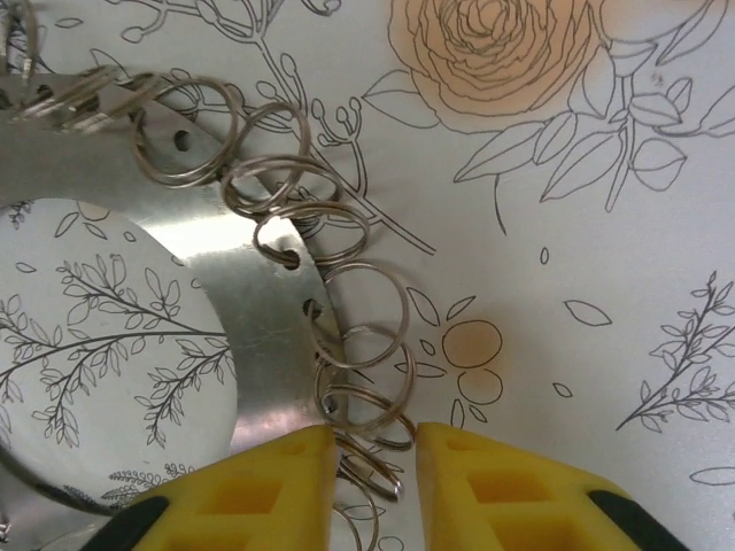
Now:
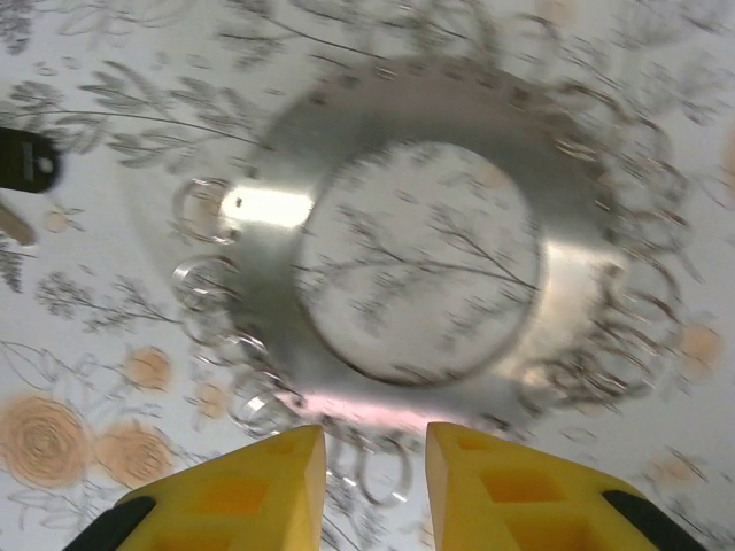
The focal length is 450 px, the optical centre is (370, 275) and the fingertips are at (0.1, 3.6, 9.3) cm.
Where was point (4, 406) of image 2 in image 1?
out of view
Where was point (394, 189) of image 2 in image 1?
[10, 263]
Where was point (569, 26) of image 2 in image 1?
out of view
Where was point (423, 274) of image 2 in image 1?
[87, 357]
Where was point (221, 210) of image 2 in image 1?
out of view
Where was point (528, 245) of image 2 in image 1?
[184, 279]
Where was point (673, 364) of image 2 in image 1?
[449, 386]
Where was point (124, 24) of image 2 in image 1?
out of view
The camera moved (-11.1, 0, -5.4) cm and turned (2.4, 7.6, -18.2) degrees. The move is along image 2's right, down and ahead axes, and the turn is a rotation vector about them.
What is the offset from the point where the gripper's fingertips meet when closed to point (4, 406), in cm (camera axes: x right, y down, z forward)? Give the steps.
In image 1: out of view, so can't triangulate
Depth by eye ≈ 18.0 cm
Right of the camera ≈ -14.9 cm
Down from the camera ≈ 5.4 cm
From the fingertips = (right, down, depth) − fingertips = (-14.9, 5.4, 18.0) − (0.1, 3.6, 9.3) = (-15.0, 1.8, 8.7) cm
Between the fingers? no
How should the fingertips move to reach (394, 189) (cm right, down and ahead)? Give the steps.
In image 1: (10, 263)
Lens distortion: small
With the camera's turn undone = (10, 263) rotated by (-2.4, -7.6, 18.2) degrees = (-74, 146)
Disparity in x = -74 − 394 = -468 px
Pixels from centre = -74 − 370 = -444 px
Depth = (focal length × move right − pixels from centre × move ahead) / disparity = (450 × (-11.1) − (-444) × (-5.4)) / (-468) = (-4995 − 2397.6) / (-468) = -7392.6 / (-468) = 15.8 cm
Right of the camera = (x − centre x) × depth / focal length = (394 − 370) × 15.8 / 450 = 0.8 cm
Down from the camera = (y − centre y) × depth / focal length = (189 − 275) × 15.8 / 450 = -3.0 cm
From the fingertips = (right, down, depth) − fingertips = (0.8, -3.0, 15.8) − (0.1, 3.6, 9.3) = (0.7, -6.6, 6.5) cm
Between the fingers? no
